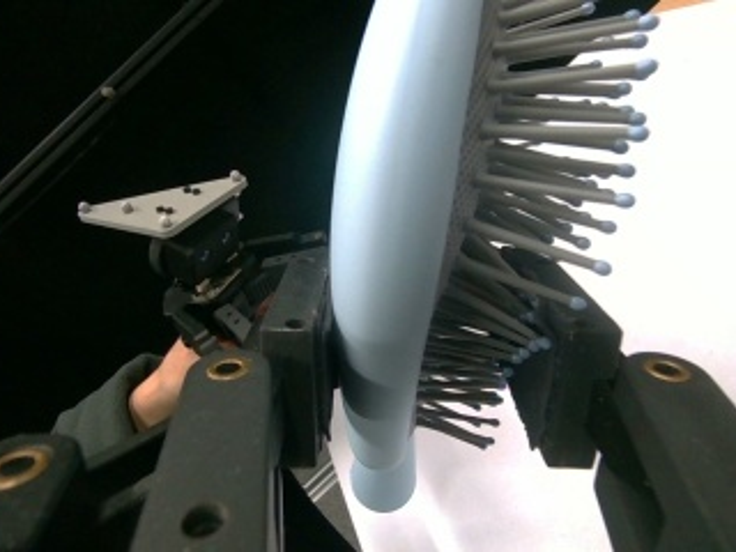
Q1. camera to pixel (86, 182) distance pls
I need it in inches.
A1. About 39.0 inches.

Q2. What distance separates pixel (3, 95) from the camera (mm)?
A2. About 898 millimeters.

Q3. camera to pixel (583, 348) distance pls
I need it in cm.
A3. About 7.5 centimeters.

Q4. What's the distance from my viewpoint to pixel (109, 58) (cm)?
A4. About 92.6 centimeters.

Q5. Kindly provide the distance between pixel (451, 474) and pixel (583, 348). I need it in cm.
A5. About 21.6 centimeters.

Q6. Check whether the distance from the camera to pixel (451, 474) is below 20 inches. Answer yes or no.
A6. Yes.

